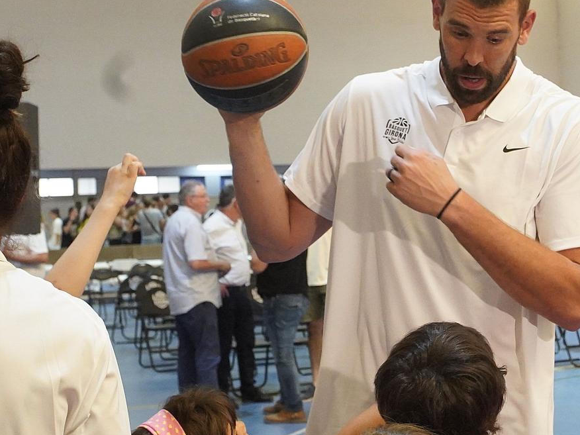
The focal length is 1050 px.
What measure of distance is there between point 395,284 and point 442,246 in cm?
12

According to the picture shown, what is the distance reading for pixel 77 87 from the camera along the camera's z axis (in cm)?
2291

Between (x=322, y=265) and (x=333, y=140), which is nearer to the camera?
(x=333, y=140)

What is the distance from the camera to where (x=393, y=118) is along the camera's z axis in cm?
209

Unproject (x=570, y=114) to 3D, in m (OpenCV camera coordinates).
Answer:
(0.56, -0.21, 2.06)

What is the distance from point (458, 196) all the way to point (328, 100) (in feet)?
80.2

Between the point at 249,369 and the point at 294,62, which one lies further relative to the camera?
the point at 249,369

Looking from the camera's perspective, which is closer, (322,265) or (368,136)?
(368,136)

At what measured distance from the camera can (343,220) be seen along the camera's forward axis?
2108mm

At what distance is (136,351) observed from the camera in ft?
41.4

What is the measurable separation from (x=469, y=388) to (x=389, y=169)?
0.43 m

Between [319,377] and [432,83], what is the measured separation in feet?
2.12

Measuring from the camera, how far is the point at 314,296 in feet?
27.0

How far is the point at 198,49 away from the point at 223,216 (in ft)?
22.0

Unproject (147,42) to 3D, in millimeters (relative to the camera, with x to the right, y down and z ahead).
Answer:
(-3046, -3787, 23306)

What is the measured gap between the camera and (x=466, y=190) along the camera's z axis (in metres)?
2.05

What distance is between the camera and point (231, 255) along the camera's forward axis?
8.43 m

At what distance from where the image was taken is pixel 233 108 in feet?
6.70

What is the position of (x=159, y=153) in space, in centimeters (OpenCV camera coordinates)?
(-280, -139, 2328)

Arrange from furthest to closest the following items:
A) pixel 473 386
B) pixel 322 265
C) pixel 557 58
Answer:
pixel 557 58
pixel 322 265
pixel 473 386

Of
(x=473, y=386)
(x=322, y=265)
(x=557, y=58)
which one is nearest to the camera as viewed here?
(x=473, y=386)

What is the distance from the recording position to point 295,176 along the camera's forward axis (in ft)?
7.16

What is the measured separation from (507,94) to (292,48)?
1.44ft
